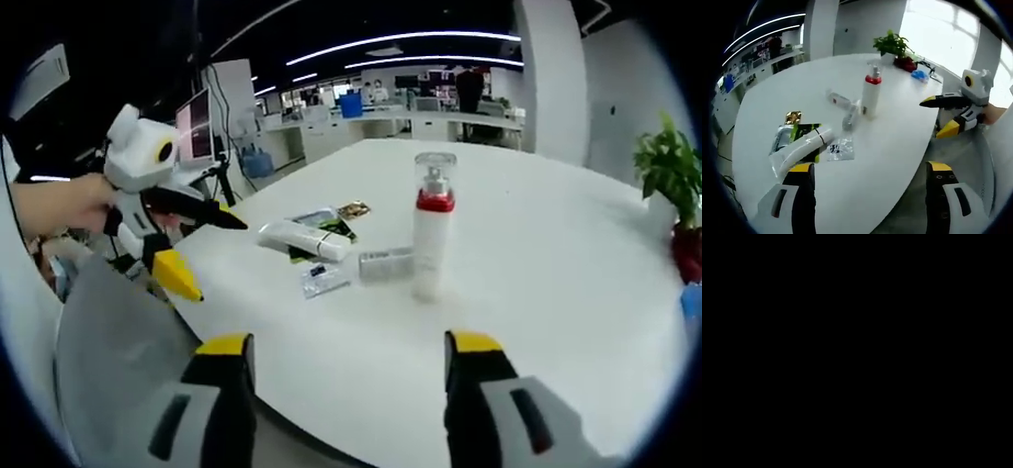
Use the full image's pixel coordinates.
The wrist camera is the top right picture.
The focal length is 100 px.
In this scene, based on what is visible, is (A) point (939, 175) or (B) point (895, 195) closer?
(A) point (939, 175)

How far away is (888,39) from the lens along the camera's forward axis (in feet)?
2.42

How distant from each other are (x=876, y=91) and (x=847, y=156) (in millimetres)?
175

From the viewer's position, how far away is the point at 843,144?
248mm

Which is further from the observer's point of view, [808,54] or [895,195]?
[808,54]

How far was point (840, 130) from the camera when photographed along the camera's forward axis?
0.28 m

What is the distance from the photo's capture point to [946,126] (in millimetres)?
142

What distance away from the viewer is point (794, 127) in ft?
0.82

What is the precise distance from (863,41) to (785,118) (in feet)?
9.34

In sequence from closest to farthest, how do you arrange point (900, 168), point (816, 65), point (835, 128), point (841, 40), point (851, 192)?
point (851, 192)
point (900, 168)
point (835, 128)
point (816, 65)
point (841, 40)

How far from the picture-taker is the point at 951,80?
4.774 feet

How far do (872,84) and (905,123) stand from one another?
0.18 meters

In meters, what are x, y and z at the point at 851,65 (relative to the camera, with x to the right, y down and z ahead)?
(-0.130, -0.421, 0.719)

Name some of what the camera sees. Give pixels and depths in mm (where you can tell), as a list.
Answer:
- white tube (801, 149): 189 mm
- small clear bottle (850, 117)
- clear sachet (839, 148)
- gold-coloured sachet (793, 117): 280 mm
- potted plant (892, 46): 721 mm

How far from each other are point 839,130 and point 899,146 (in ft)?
0.56

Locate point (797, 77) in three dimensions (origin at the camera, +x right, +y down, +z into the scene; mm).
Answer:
(-451, -277, 512)

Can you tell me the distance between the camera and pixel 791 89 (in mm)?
398

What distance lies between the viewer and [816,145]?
0.21 meters
